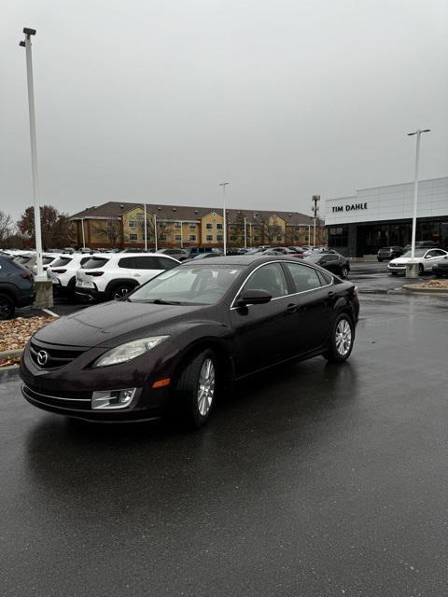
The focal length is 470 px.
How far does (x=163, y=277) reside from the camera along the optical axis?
590 centimetres

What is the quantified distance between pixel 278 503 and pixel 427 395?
2.88m

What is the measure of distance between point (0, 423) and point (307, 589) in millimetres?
3407

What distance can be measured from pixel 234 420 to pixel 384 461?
1.45m

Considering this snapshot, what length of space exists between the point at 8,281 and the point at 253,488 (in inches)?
364

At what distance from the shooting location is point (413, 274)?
2414 centimetres

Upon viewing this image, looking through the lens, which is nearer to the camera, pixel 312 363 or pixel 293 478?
pixel 293 478

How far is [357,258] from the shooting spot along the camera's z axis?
164 ft

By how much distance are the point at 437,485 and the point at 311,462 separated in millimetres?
898

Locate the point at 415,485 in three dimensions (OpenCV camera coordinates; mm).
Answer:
(1346, 1313, 3283)

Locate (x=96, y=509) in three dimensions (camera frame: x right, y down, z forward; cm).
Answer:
(-82, 137, 303)

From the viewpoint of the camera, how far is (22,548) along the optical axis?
8.61 ft

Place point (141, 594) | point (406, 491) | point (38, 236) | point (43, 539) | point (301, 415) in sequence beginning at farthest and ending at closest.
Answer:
point (38, 236) > point (301, 415) > point (406, 491) > point (43, 539) > point (141, 594)

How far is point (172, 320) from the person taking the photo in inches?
167

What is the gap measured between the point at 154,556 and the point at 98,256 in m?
12.1

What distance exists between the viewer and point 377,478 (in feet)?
11.1

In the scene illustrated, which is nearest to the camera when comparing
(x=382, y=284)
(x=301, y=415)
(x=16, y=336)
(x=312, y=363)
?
(x=301, y=415)

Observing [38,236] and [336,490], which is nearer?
[336,490]

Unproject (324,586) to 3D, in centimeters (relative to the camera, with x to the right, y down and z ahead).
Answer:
(50, 143, 232)

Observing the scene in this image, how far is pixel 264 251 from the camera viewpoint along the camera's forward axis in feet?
128

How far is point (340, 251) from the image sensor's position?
5288 cm

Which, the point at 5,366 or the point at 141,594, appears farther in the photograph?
the point at 5,366

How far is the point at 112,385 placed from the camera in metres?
3.72
